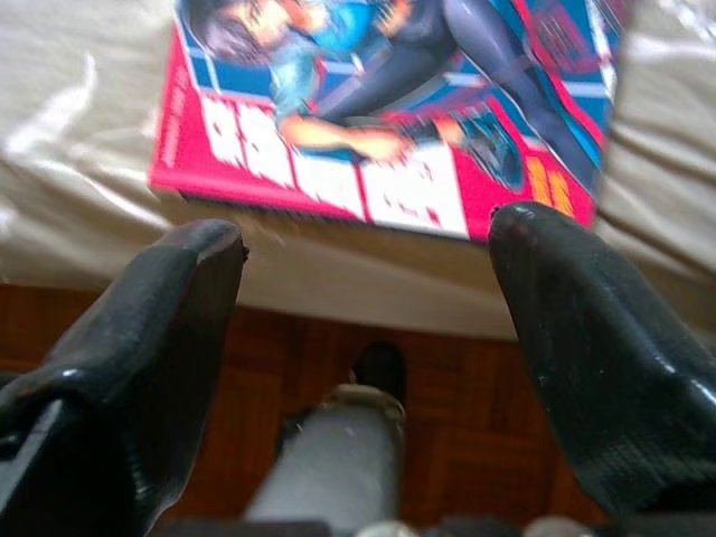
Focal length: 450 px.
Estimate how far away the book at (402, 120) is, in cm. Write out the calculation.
Physical size ≈ 21.5 cm
Endpoints: (161, 120), (608, 120)
Size in pixels = 608 − 161 = 447 px
Distance = focal length × physical size / size in pixels = 450 × 21.5 / 447 = 21.6 cm
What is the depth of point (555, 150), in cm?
20.3
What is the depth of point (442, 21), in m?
0.207
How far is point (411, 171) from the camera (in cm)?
21.0
